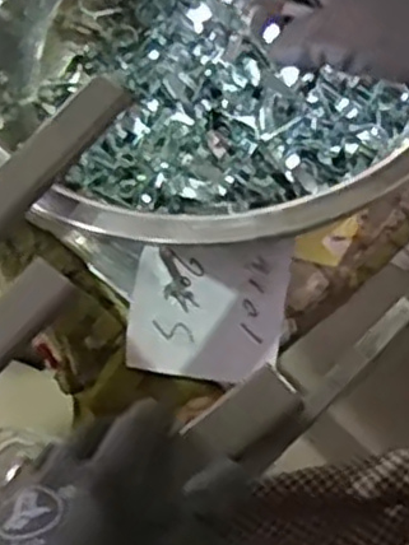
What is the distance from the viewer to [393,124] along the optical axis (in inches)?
22.92

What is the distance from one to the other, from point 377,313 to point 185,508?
833 millimetres

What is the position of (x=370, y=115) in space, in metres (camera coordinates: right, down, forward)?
(0.113, -0.107, 0.587)

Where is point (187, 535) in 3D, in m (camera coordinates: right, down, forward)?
(-0.007, 0.111, 0.375)

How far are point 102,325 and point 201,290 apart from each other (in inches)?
2.74

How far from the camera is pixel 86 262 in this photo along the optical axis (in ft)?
1.99

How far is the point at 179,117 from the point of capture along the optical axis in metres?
0.60

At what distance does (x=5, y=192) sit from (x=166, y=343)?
142 millimetres

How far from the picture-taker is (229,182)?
574mm

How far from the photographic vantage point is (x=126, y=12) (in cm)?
69.5

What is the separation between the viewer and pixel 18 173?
523 millimetres

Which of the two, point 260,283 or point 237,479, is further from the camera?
point 260,283

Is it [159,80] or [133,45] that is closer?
[159,80]

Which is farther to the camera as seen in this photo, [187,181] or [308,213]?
[187,181]

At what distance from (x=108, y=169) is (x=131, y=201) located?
0.111ft

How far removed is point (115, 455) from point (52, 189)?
19.9 cm

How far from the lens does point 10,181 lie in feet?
1.71

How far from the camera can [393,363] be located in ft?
3.36

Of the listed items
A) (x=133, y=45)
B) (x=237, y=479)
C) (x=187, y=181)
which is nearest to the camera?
(x=237, y=479)

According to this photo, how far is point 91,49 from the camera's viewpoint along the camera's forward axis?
684 millimetres

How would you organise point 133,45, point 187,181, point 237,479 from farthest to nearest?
point 133,45 > point 187,181 > point 237,479

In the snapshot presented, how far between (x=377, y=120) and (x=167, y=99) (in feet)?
0.48

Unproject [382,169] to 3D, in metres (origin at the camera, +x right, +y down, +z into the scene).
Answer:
(0.101, -0.058, 0.491)
